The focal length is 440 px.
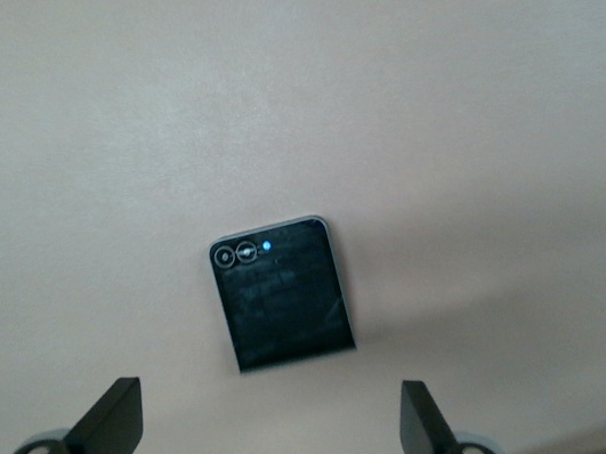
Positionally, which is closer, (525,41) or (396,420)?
(525,41)

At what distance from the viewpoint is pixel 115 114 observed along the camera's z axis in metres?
0.27

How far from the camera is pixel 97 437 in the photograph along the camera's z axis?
11.7cm

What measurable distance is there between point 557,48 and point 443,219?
11.7cm

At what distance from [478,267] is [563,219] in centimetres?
5.7

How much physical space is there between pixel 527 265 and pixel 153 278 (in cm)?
23.0

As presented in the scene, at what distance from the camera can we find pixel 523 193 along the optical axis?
261 millimetres

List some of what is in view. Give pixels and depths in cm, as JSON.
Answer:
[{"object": "small black phone", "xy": [281, 293], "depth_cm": 26.8}]

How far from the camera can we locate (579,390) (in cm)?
26.9

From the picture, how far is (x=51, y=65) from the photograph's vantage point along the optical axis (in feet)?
0.89

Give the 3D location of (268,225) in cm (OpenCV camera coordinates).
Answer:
(-2.1, -0.1, 27.1)

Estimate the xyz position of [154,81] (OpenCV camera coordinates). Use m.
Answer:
(-0.090, -0.088, 0.267)

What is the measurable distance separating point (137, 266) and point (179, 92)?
0.11 metres

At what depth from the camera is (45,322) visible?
11.16 inches

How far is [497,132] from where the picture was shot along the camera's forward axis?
259mm

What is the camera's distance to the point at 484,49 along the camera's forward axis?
10.05 inches
